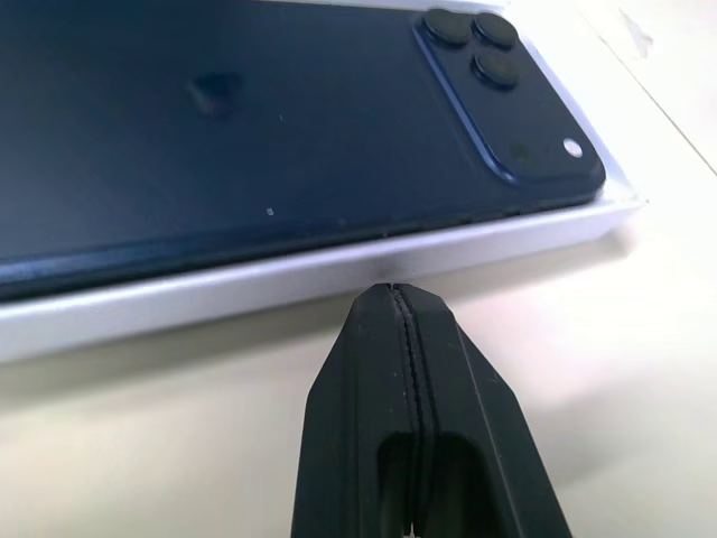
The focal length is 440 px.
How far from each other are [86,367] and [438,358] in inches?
2.79

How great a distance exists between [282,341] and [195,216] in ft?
0.103

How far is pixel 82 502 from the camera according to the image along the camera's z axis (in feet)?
0.271

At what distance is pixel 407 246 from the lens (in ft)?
0.310

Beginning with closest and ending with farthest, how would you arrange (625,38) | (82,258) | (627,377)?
1. (82,258)
2. (627,377)
3. (625,38)

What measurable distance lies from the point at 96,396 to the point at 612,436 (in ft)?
0.412

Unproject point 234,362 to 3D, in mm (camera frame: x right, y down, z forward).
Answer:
(-25, 20, 92)

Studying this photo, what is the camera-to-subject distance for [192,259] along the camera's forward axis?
79mm

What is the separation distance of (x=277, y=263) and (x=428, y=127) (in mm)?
54

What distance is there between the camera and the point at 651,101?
0.213 m

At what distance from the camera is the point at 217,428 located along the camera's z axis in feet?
0.294

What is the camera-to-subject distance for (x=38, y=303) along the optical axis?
0.072 m

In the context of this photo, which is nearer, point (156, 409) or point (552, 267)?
point (156, 409)

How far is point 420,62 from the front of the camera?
11.9 cm

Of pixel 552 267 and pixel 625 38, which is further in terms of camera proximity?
pixel 625 38

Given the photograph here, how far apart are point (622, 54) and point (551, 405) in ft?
0.677

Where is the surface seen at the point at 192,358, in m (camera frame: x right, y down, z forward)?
(-0.033, 0.019, 0.092)

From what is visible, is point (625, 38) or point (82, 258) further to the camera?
point (625, 38)

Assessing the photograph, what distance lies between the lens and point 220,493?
0.086m

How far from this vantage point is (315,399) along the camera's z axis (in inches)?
2.50

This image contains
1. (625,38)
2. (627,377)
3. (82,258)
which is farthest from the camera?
(625,38)

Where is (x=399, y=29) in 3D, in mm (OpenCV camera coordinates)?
(13, -67, 124)

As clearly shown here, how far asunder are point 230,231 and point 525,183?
7.4 centimetres
